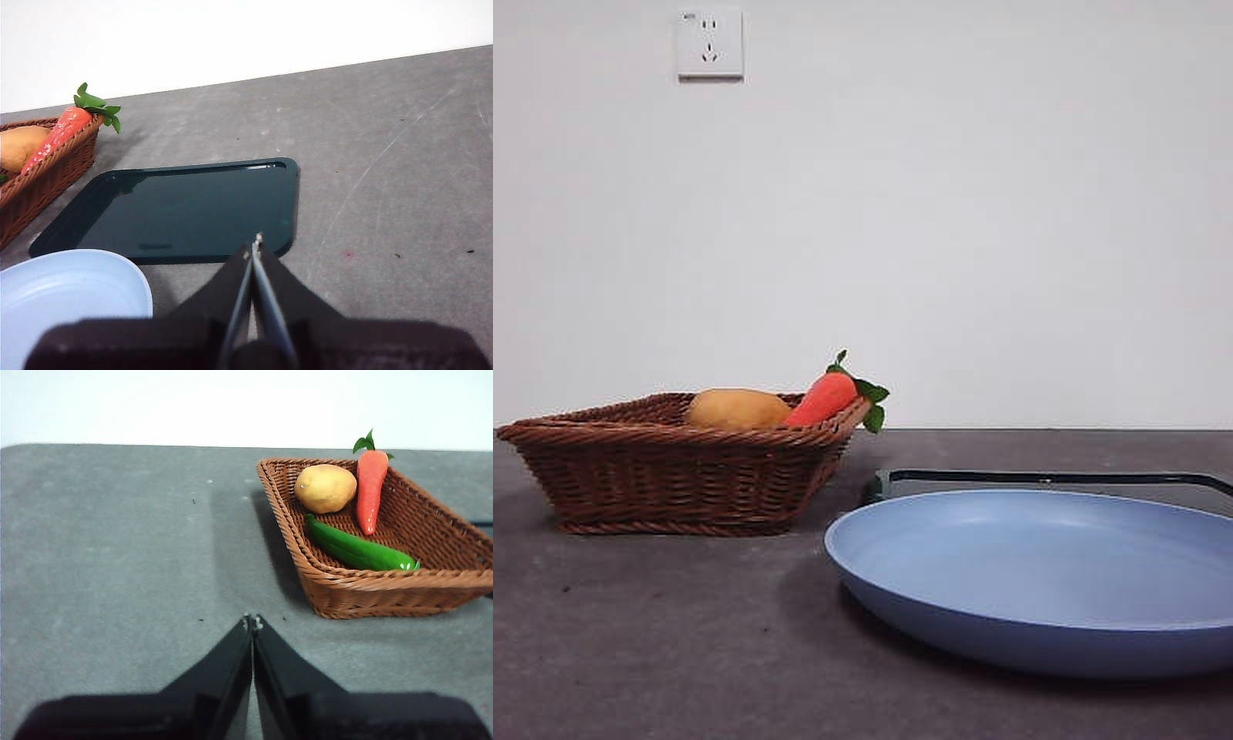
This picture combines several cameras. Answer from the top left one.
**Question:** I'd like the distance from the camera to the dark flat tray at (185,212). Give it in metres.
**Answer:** 0.365 m.

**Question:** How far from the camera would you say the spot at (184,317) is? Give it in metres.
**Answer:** 0.076 m.

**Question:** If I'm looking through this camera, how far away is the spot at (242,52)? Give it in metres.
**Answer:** 0.712 m.

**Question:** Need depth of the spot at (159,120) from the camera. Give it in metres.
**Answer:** 0.628 m.

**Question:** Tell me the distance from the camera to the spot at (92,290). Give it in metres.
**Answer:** 0.292 m.

